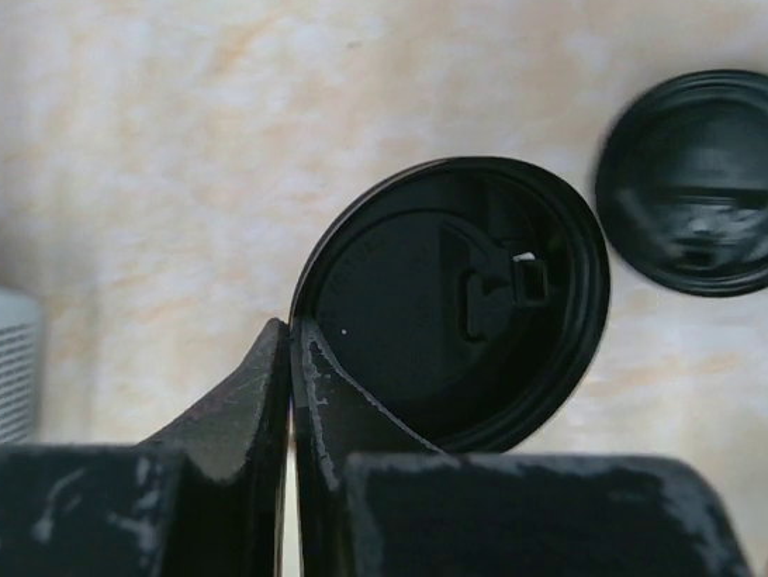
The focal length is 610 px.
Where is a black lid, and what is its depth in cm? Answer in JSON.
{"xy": [723, 169], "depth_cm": 25.3}
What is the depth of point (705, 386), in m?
0.279
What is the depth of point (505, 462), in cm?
3.3
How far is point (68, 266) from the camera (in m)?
0.577
